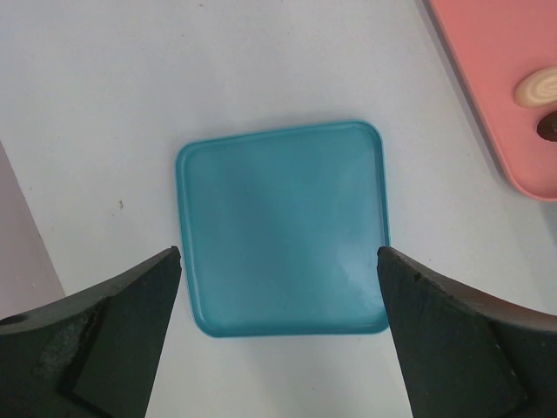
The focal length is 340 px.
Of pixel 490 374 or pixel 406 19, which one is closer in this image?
pixel 490 374

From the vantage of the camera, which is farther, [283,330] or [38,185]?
[38,185]

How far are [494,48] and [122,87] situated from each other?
322 mm

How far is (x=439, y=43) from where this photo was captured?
272 millimetres

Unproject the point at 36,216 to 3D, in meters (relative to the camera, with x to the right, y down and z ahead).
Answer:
(-0.253, 0.005, 0.347)

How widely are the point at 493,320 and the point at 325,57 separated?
0.266 meters

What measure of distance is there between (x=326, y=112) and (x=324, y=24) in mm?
73

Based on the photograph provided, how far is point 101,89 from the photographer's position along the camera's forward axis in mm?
322

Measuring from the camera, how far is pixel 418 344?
10.6 centimetres

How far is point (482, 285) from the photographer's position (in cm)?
28.7

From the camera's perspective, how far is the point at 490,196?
10.95 inches

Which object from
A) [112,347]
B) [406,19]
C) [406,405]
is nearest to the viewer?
[112,347]

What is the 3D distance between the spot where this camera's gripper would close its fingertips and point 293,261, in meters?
0.162

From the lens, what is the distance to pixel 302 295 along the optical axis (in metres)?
0.311

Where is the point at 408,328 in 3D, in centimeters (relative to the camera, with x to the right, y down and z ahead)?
(4.3, 3.9, 11.4)

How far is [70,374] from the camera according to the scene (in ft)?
0.237

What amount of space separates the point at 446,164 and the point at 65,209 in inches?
14.27

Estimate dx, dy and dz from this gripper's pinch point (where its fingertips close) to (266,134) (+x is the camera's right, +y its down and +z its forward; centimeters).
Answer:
(-1.1, -8.6, 15.0)

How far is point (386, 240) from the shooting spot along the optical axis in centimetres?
29.4

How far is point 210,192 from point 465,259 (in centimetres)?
23.1

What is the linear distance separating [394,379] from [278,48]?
0.313m

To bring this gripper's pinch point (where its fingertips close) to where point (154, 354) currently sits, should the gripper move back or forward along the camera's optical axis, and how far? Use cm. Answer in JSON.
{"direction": "back", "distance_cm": 3.1}

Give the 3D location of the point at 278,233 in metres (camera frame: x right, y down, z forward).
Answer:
(-0.003, 0.020, 0.308)

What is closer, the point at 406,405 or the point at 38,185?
the point at 406,405

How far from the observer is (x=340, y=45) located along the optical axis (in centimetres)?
28.4

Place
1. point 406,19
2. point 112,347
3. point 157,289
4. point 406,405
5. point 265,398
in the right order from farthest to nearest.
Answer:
point 265,398
point 406,405
point 406,19
point 157,289
point 112,347

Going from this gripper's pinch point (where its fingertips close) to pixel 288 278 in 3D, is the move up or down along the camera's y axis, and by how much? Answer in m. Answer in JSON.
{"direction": "down", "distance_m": 0.043}
